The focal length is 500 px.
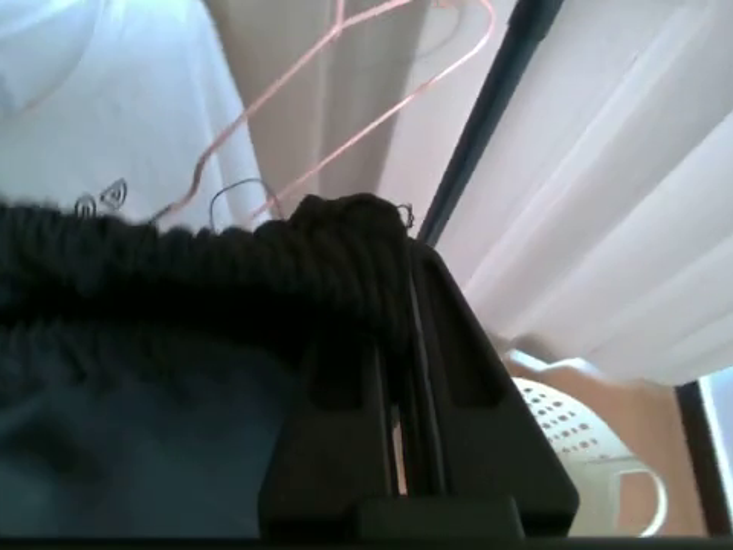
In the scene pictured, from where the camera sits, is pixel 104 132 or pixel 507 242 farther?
pixel 507 242

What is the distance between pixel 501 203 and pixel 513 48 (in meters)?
0.557

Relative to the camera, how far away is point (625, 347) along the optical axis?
127.9 centimetres

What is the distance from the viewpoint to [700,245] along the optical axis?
864 millimetres

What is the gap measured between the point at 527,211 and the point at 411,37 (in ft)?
1.285

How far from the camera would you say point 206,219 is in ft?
2.144

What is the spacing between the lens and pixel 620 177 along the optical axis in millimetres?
742

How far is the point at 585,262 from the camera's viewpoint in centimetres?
94.4

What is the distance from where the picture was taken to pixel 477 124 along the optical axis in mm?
339

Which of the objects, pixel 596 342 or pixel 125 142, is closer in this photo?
pixel 125 142

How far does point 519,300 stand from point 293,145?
61.5 cm

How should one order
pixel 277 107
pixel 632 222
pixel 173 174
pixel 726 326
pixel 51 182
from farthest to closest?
pixel 726 326 → pixel 632 222 → pixel 277 107 → pixel 173 174 → pixel 51 182

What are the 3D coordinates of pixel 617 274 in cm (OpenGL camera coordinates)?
(47.7, 0.2, -97.3)

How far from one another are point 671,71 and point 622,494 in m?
0.830

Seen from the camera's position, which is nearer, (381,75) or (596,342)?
(381,75)

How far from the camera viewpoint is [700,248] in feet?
2.850

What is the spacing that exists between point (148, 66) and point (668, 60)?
55.3cm

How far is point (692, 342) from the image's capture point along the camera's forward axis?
1.204 meters

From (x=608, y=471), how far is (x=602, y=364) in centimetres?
39.2

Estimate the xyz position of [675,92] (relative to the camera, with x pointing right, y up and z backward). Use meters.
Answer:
(0.367, 0.217, -0.606)

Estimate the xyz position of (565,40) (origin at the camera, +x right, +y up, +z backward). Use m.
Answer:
(0.221, 0.261, -0.564)

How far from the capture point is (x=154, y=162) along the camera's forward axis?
537mm

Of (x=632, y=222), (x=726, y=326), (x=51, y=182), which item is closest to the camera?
(x=51, y=182)
